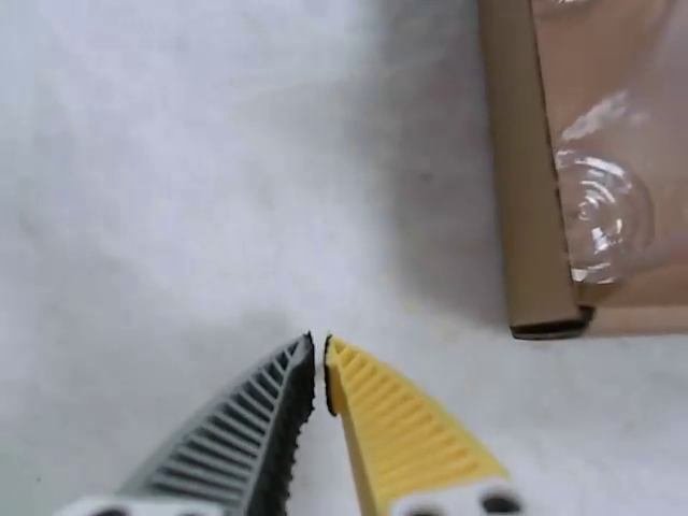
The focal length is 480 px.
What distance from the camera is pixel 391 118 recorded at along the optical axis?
0.166 m

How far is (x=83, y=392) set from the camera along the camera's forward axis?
0.500 ft

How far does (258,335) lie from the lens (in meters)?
0.154

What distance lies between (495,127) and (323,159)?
0.190 ft

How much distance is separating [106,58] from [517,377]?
176 millimetres

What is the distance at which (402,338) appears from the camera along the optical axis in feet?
0.499

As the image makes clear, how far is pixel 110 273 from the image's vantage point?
0.159 metres

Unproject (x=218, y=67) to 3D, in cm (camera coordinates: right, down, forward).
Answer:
(-4.4, -6.7, 17.1)

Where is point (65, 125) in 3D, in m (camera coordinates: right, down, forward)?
(-0.097, -0.046, 0.168)

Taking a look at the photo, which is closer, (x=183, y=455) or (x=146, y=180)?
(x=183, y=455)

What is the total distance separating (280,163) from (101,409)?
3.78 inches

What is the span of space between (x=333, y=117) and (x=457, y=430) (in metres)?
0.112

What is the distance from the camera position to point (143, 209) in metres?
0.162

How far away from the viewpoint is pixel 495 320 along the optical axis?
15.4 cm

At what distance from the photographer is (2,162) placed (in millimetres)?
167

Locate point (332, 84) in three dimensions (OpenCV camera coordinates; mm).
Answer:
(-4, -61, 169)

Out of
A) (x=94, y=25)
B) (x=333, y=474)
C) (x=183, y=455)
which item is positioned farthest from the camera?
(x=94, y=25)

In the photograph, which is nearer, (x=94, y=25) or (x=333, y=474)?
(x=333, y=474)

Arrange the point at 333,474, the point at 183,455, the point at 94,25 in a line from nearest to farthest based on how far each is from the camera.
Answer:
the point at 183,455
the point at 333,474
the point at 94,25

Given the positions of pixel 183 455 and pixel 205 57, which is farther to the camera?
pixel 205 57

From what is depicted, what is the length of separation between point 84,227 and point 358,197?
3.61 inches

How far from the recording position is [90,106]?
6.66 inches
